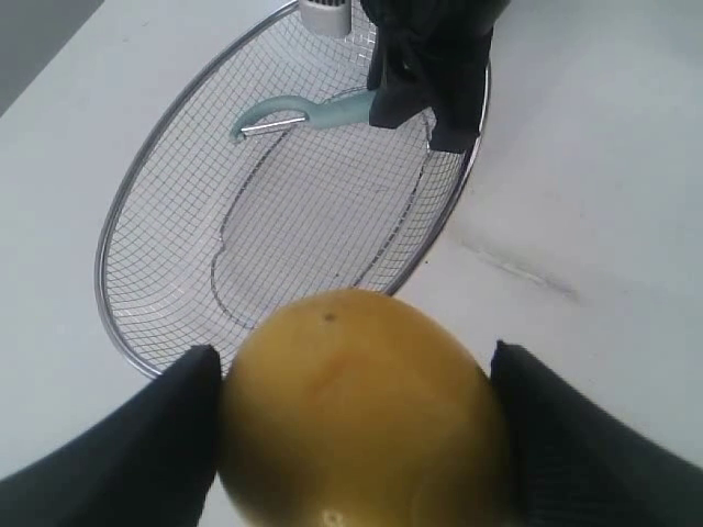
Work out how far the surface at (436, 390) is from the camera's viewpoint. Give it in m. Approximately 0.093 m
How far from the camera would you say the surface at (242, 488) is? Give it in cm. Approximately 9.6 cm
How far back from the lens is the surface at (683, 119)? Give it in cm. Approximately 36.3 cm
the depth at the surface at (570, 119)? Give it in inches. Approximately 15.2 in
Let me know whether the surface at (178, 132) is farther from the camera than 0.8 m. No
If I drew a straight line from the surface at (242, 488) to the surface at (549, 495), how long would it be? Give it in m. Approximately 0.052 m
